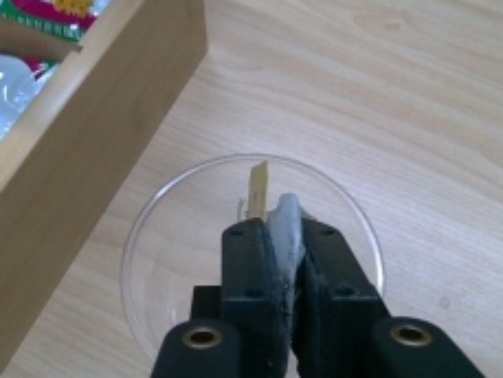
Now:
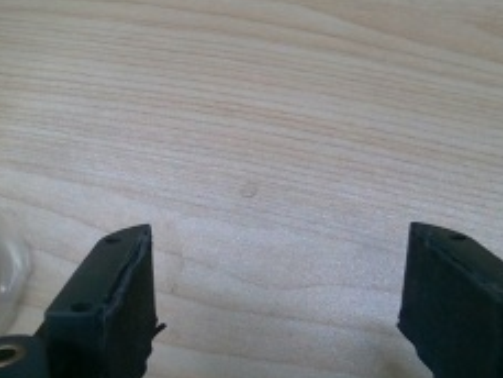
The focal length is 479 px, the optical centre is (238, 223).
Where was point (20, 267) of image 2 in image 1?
hidden
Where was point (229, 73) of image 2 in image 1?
[429, 203]
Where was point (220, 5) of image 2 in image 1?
[421, 138]
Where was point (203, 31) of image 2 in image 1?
[408, 159]
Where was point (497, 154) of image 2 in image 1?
out of view
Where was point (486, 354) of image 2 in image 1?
on the gripper
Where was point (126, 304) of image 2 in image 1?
on the gripper
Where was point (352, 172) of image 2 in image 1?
out of view
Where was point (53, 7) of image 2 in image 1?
[288, 103]
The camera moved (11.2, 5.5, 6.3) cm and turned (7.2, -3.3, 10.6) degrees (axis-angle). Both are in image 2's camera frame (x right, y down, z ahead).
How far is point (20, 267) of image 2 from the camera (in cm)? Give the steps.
Same point in image 1: hidden, so can't triangulate
Depth ~ 14.0 cm
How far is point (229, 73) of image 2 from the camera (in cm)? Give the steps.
Same point in image 1: (429, 203)
Lens distortion: small
With the camera's turn undone = (429, 203) rotated by (-7.2, 3.3, -10.6) degrees = (460, 225)
Disparity in x = 460 - 229 = 231 px
Pixels from centre = 460 - 238 = 222 px
Depth = (focal length * move right - pixels from centre * move ahead) / disparity = (479 * 11.2 - 222 * 6.3) / 231 = (5364.8 - 1398.6) / 231 = 3966.2 / 231 = 17.2 cm
